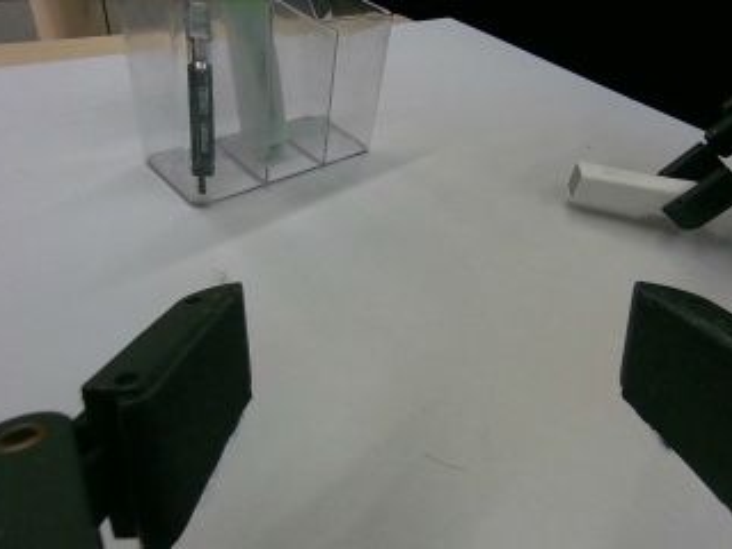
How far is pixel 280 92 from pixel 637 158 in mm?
301

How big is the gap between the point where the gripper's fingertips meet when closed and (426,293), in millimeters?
126

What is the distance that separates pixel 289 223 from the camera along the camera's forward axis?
264 millimetres

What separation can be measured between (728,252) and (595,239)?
3.74 inches

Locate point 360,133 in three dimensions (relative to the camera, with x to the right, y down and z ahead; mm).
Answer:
(-3, -89, 316)

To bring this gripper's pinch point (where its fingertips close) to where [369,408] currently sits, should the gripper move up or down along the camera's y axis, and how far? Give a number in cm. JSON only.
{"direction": "down", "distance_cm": 4.3}

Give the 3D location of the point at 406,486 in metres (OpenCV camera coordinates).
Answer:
(0.014, 0.071, 0.166)

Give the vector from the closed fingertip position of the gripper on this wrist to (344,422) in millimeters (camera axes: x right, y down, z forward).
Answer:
(-25, 46, 69)

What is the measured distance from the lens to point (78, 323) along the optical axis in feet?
0.650

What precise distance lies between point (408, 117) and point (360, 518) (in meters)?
0.303

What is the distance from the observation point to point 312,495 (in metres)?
0.160

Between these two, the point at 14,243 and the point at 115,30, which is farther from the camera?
the point at 115,30

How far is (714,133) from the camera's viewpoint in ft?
0.976

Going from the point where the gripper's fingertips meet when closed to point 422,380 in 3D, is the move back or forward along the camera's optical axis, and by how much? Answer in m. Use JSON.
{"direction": "forward", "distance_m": 0.087}

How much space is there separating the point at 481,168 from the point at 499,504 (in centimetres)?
23.4

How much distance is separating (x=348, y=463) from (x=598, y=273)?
0.181 m

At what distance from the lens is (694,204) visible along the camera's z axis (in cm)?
28.3

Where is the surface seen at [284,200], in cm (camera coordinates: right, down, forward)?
(-4.4, -4.1, 27.9)

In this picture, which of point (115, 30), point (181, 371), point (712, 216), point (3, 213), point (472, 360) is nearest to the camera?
point (181, 371)

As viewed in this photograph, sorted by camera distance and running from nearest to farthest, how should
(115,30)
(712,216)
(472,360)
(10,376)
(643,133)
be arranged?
(10,376)
(472,360)
(712,216)
(643,133)
(115,30)

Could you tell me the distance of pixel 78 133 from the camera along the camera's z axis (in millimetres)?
299

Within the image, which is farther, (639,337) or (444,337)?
(444,337)

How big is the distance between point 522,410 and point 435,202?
0.144 m

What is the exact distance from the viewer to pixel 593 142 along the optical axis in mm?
402

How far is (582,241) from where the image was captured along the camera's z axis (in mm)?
291

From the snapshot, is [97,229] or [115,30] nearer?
[97,229]

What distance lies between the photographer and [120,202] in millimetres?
258
